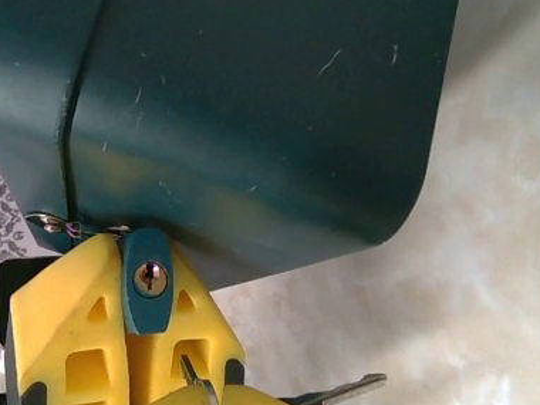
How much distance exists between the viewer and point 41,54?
0.08 m

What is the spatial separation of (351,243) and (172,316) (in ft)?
0.18

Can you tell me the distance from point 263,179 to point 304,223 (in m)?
0.01

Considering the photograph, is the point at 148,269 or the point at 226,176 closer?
the point at 226,176

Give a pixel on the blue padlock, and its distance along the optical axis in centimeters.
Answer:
(144, 282), 12.9 centimeters

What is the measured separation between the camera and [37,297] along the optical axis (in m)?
0.14

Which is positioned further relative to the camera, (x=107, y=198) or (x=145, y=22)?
(x=107, y=198)

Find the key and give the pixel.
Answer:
(340, 392)

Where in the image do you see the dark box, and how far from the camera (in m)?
(256,44), 0.089 m

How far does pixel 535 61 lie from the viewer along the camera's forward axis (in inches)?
5.72

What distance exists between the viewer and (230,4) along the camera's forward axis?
8.8 cm

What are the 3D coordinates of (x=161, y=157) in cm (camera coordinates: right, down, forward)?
(-1.7, -0.7, 8.6)

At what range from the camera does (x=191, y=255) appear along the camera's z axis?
0.15 metres

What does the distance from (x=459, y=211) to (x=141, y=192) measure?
0.11 metres

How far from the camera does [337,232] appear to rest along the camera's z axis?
0.10 meters

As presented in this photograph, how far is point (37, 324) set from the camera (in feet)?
0.42

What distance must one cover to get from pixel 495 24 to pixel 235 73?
3.82 inches

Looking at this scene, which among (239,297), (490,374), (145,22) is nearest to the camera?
(145,22)

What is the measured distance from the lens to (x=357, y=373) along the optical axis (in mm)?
270

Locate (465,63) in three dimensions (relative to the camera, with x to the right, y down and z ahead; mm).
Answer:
(56, -40, 167)
